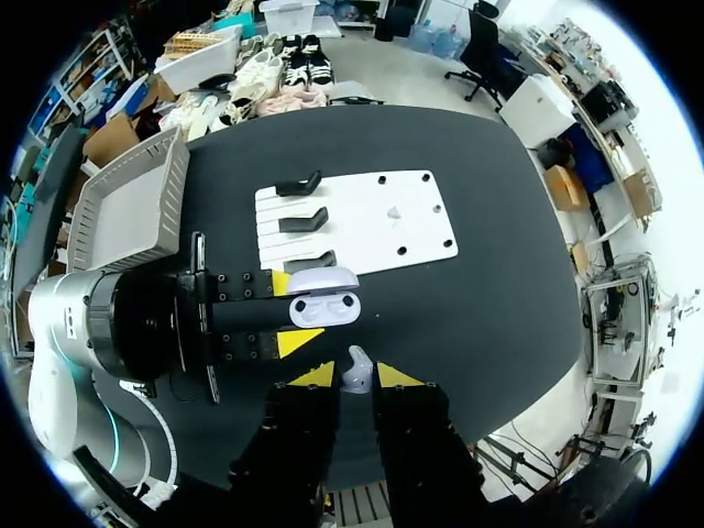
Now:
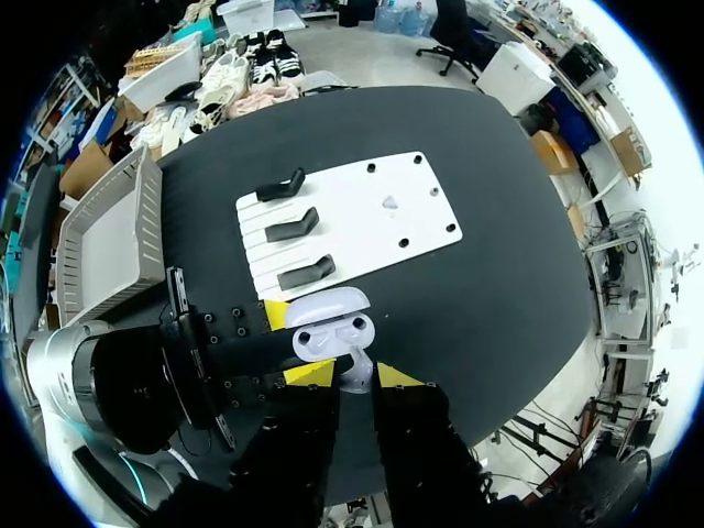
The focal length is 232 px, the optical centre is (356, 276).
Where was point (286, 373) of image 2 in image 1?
[279, 336]
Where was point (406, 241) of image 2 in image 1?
[404, 249]
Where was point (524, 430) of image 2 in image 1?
[502, 457]
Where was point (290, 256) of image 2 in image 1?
[298, 248]
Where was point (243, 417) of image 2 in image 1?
[228, 392]
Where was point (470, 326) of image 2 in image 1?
[455, 337]
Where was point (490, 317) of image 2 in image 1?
[476, 332]
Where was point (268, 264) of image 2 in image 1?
[277, 252]
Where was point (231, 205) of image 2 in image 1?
[251, 194]
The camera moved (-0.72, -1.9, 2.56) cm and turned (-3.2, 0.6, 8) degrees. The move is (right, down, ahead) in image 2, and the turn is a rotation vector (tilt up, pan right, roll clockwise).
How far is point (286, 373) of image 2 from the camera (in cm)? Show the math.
Same point in image 1: (279, 336)
Lens distortion: too large to triangulate
Estimated depth ≈ 13.0 cm
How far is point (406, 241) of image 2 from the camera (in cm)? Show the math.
Same point in image 1: (404, 249)
Lens distortion: small
With the camera's turn undone = (404, 249) rotated by (3.2, -0.6, -8) degrees = (397, 230)
Shift in y = 230 − 241 = -11 px
Pixels from centre = 230 − 276 = -46 px
Depth = (focal length × move down − pixels from centre × move ahead) ÷ shift = (232 × (-1.9) − (-46) × 2.56) ÷ (-11) = (-440.8 − (-117.76)) ÷ (-11) = -323.04 ÷ (-11) = 29.4 cm
